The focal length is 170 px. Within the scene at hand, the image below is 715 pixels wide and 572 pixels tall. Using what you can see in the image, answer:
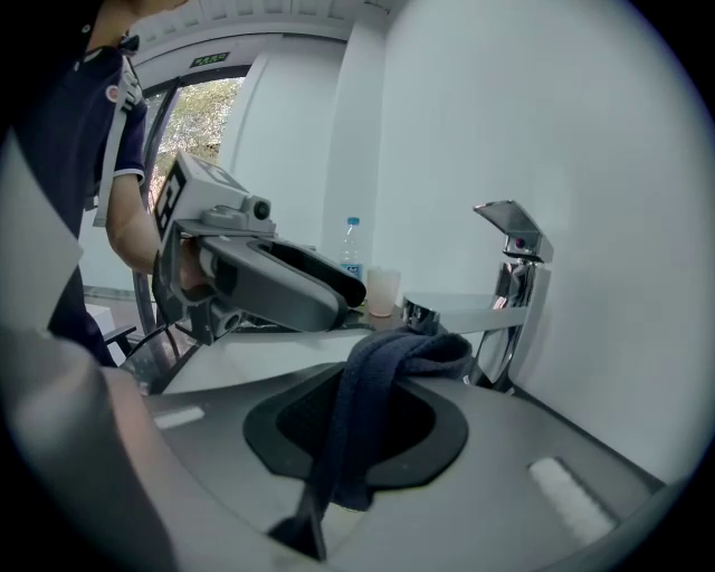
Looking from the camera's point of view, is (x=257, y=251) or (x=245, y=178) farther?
(x=245, y=178)

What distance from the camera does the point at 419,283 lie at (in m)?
0.376

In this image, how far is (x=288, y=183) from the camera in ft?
2.466

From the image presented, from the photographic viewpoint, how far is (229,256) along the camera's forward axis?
3.08 inches

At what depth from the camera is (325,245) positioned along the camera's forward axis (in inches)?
22.33

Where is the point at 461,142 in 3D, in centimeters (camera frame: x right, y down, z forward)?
(19.2, -26.4, 23.7)

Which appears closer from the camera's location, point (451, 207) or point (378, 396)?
point (378, 396)

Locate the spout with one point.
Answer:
(458, 322)

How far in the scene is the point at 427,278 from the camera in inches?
13.86

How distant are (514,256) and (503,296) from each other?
40 millimetres

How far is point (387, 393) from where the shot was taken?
76mm

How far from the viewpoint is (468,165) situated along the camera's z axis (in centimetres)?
23.5

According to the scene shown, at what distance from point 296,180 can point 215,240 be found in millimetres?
860

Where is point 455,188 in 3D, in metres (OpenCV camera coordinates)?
(0.178, -0.176, 0.270)

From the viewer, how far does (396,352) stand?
80 mm

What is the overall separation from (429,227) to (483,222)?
0.130 m

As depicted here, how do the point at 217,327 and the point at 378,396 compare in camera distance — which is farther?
the point at 217,327

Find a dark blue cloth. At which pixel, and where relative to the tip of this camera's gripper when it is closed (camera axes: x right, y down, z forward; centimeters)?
[378,387], offset (1.6, 0.0, -3.0)

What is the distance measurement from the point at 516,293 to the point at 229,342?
39.8cm
